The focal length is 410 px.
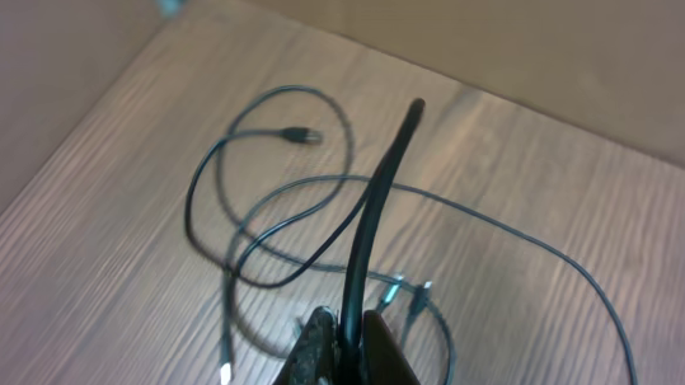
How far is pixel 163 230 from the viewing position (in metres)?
0.435

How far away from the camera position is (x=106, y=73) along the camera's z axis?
0.491m

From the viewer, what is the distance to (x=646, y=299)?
36.6cm

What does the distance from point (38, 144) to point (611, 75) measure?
0.580 metres

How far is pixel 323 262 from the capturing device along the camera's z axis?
0.408 meters

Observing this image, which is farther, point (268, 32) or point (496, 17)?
point (268, 32)

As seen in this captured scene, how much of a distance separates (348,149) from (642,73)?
275 millimetres

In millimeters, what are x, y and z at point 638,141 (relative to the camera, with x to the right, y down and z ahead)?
(298, -51, 400)

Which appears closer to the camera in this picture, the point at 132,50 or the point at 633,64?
the point at 633,64

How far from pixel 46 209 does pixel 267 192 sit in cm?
24.4

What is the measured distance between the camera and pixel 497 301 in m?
0.379

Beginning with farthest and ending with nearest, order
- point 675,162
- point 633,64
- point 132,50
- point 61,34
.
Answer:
1. point 132,50
2. point 61,34
3. point 675,162
4. point 633,64

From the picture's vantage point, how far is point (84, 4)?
433mm

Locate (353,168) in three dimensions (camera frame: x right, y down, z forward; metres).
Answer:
(0.013, -0.026, 0.439)

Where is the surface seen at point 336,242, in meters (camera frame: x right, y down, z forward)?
(-0.006, 0.049, 0.413)

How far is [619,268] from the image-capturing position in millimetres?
377

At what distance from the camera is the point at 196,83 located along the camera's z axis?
1.629 feet

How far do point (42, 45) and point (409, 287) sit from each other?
17.13 inches

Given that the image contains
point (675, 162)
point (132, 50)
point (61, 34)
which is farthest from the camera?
point (132, 50)

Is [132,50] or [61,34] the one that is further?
[132,50]

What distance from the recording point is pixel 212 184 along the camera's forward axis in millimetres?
448

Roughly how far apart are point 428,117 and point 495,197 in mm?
113

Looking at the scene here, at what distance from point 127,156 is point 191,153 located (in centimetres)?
7.4
